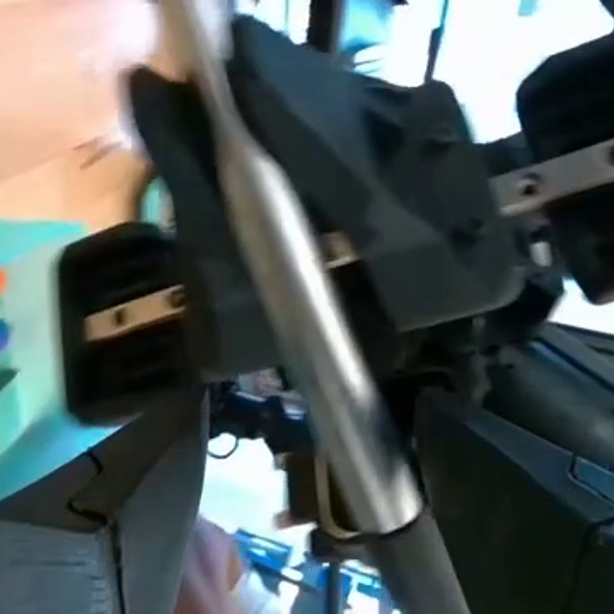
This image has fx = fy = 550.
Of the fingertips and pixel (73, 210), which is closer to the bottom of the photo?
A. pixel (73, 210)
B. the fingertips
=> B
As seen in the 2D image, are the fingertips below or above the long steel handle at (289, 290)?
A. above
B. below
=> B
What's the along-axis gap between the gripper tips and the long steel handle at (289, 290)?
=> 1.2 cm
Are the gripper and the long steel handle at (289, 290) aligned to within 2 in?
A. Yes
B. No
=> A
